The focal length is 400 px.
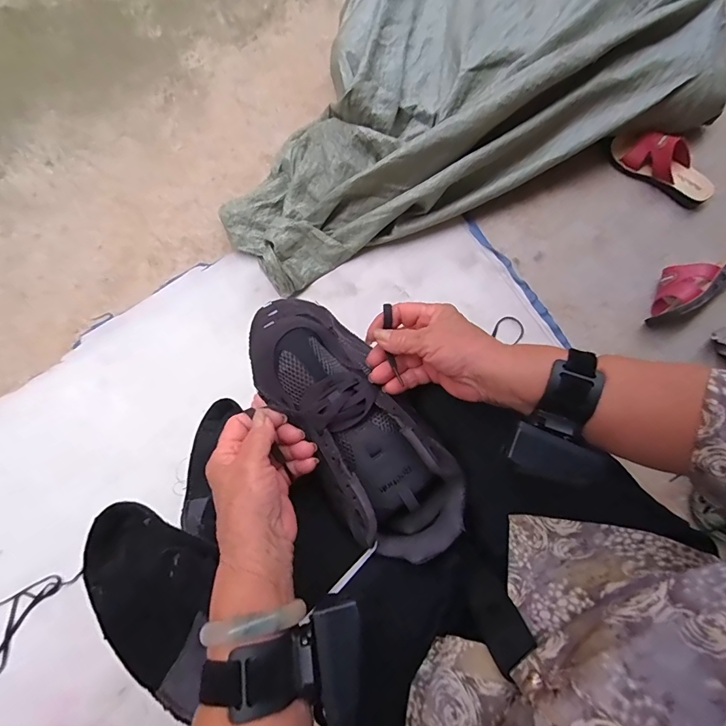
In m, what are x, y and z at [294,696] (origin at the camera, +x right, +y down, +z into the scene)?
(-0.041, 0.203, 0.249)

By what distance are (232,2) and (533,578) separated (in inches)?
56.94

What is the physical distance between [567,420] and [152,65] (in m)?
1.303

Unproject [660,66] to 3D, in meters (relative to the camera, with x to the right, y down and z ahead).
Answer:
(0.595, -0.593, 0.769)

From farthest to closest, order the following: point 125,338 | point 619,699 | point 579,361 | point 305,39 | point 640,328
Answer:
1. point 305,39
2. point 125,338
3. point 640,328
4. point 579,361
5. point 619,699

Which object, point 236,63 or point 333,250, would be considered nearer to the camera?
point 333,250

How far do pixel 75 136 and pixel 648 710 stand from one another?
1.382 meters

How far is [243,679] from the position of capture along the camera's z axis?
24.0 centimetres

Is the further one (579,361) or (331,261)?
(331,261)

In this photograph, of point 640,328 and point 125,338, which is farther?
point 125,338

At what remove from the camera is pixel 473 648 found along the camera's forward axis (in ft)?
0.957

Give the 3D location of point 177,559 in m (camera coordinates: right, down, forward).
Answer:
(-0.192, 0.205, 0.433)

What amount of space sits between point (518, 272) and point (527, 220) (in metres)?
0.126

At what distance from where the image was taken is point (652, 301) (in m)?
0.817

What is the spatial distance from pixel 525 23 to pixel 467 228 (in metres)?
0.434

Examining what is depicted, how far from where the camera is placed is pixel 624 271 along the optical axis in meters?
0.853

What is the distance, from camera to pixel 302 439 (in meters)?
0.348

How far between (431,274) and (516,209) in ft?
0.833

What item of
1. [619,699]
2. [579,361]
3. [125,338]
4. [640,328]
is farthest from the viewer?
[125,338]

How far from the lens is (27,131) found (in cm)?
104.3

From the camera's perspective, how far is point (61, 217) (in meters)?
0.969

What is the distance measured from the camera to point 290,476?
0.353 meters

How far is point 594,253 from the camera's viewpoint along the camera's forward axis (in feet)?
2.835
